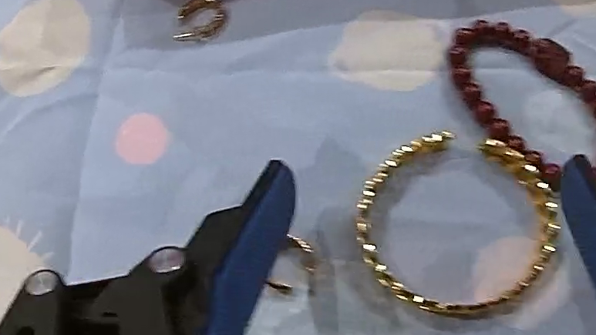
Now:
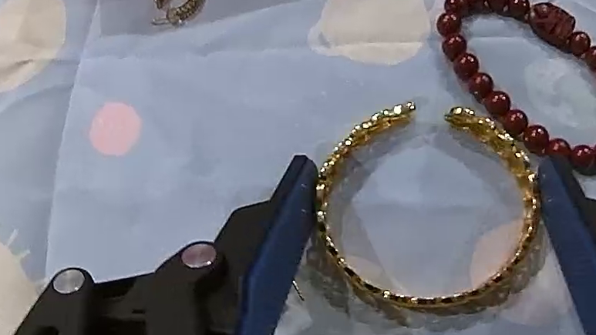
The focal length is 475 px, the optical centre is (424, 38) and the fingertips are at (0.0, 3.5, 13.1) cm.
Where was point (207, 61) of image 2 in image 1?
[231, 80]
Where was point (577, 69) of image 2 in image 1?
[571, 101]
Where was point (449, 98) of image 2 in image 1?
[457, 125]
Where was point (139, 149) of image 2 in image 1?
[166, 160]
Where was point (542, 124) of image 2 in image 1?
[538, 150]
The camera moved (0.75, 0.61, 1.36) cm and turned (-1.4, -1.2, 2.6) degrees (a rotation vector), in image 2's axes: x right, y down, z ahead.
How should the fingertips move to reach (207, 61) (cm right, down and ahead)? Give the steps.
Same point in image 1: (231, 80)
Lens distortion: too large to triangulate
Estimated depth ≈ 14.1 cm
Right of the camera ≈ -7.0 cm
Down from the camera ≈ 0.8 cm
From the fingertips = (right, down, depth) - fingertips = (-7.0, 0.8, 14.1) - (0.0, 3.5, 13.1) = (-7.0, -2.7, 1.0) cm
If I closed now, would that point be between the fingertips? no
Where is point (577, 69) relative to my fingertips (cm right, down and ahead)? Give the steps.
Same point in image 1: (571, 101)
Lens distortion: too large to triangulate
Estimated depth ≈ 15.1 cm
Right of the camera = (x - centre x) * depth / focal length = (577 - 424) * 15.1 / 475 = 4.9 cm
Down from the camera = (y - centre y) * depth / focal length = (69 - 38) * 15.1 / 475 = 1.0 cm
From the fingertips = (right, down, depth) - fingertips = (4.9, 1.0, 15.1) - (0.0, 3.5, 13.1) = (4.9, -2.5, 2.0) cm
If I closed now, would that point be between the fingertips? no
